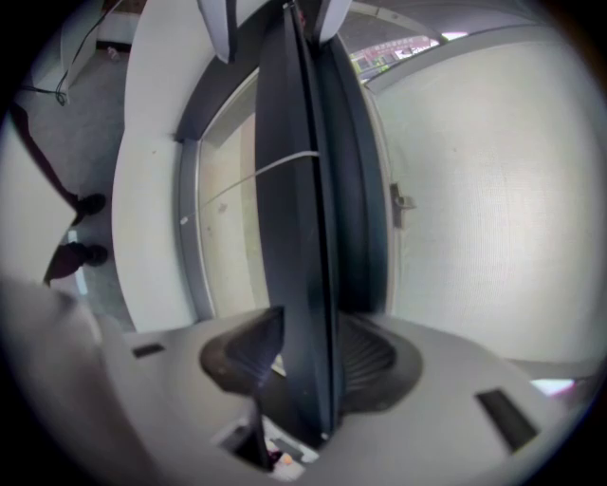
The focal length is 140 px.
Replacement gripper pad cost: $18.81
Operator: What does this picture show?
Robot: It is a fisheye view from a gripper, with a tall dark panel between its jaws and pale surfaces on either side.
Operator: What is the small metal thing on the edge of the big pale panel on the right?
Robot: A latch or handle
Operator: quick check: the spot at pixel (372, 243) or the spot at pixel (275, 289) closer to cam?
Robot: the spot at pixel (372, 243)
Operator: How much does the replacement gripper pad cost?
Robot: The replacement gripper pad costs $18.81.
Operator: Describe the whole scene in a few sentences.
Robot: A wide, round-edged view shows a long dark panel running up the middle, between the two sides of a gripper. To the right is a large pale panel with a small metal latch or handle on its edge, and to the left are a white surface and a grey floor. Part of a person in dark shoes can be seen at the far left.
